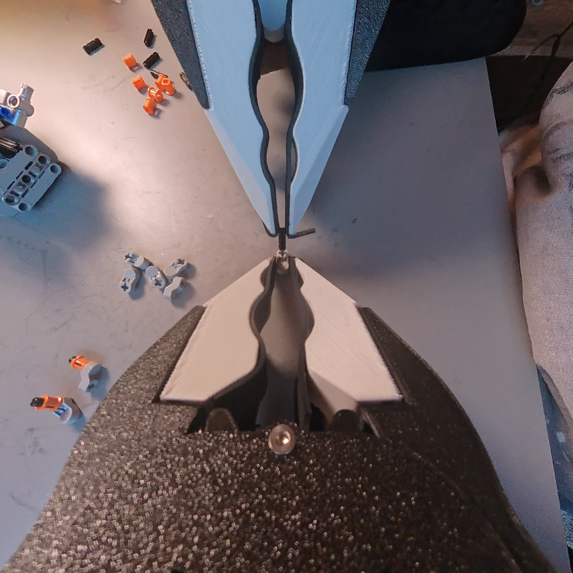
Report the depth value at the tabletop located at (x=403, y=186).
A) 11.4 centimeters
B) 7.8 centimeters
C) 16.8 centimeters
C

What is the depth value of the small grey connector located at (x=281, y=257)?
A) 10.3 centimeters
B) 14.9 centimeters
B

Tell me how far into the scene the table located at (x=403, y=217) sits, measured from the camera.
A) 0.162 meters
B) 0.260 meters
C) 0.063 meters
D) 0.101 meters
A

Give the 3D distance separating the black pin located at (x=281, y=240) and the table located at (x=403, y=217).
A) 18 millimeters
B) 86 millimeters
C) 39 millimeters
B

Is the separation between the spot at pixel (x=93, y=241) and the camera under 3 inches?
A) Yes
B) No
B

